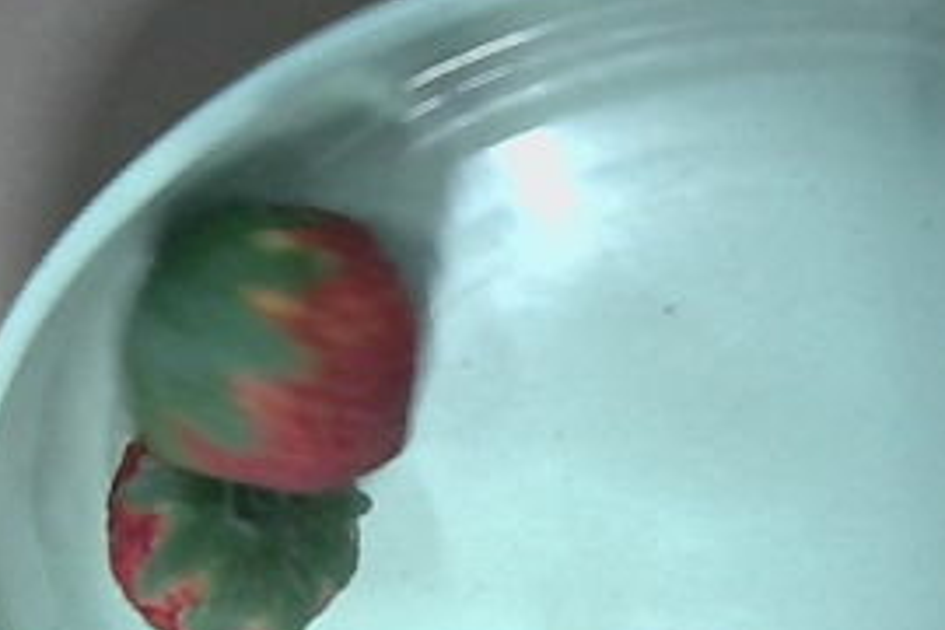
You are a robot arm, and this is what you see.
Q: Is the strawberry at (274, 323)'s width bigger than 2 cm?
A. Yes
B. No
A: A
